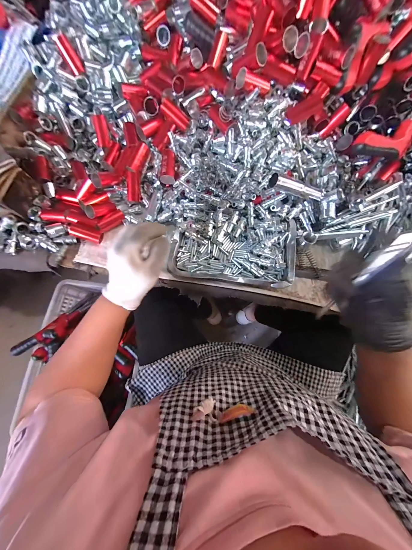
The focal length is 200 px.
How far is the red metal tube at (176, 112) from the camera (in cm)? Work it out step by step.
Opposite edges: (161, 101), (189, 126)
Real size ≈ 7.8 cm
Size in pixels = √((189 - 161)² + (126 - 101)²) = 38 px
Depth = focal length × real size / size in pixels = 200 × 7.8 / 38 = 41.1 cm
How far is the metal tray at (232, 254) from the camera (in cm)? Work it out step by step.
Opposite edges: (168, 255), (296, 255)
Real size ≈ 27.2 cm
Size in pixels = 296 - 168 = 128 px
Depth = focal length × real size / size in pixels = 200 × 27.2 / 128 = 42.5 cm
